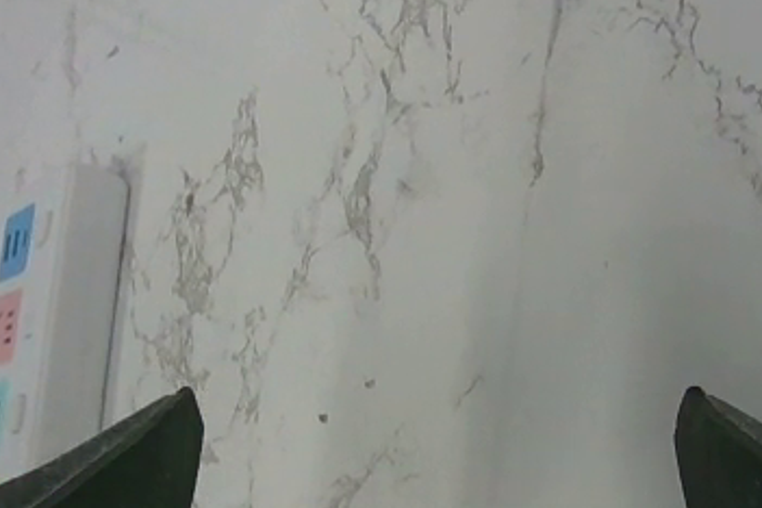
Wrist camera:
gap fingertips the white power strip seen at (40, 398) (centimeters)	26.3
